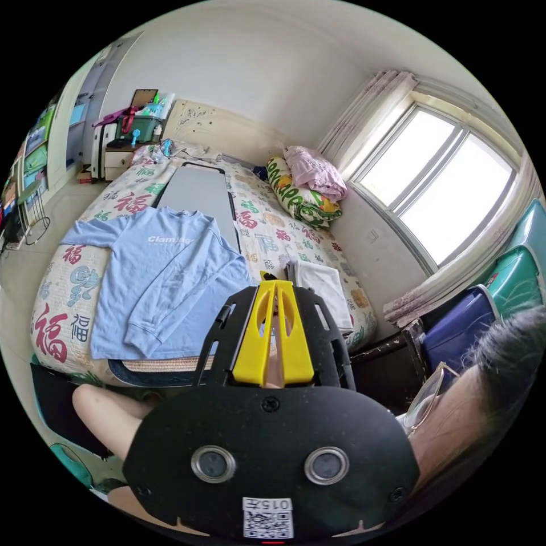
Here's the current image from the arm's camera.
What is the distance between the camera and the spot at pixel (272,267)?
1.471 m.
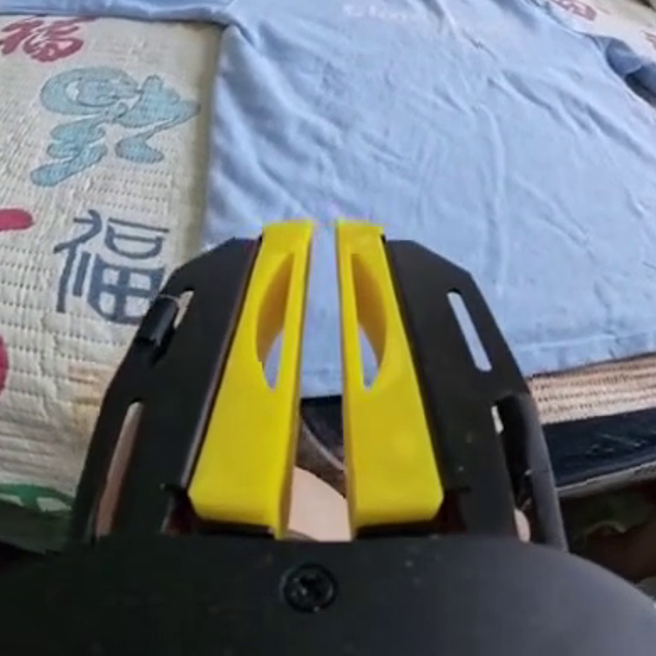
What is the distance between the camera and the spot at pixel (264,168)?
0.607 m.
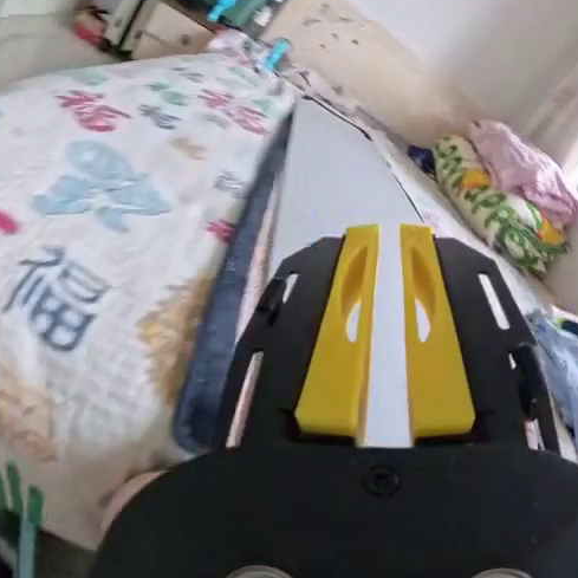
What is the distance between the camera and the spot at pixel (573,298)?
2.213 m.
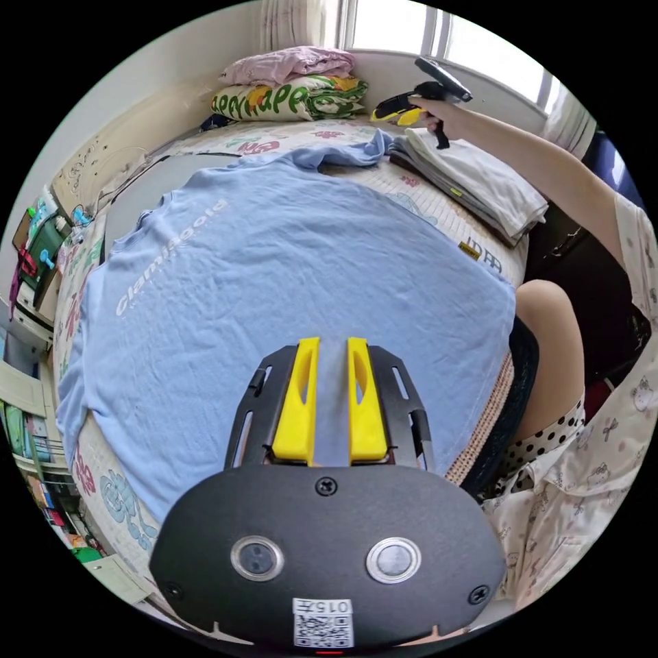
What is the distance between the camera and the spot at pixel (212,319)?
0.323 m.
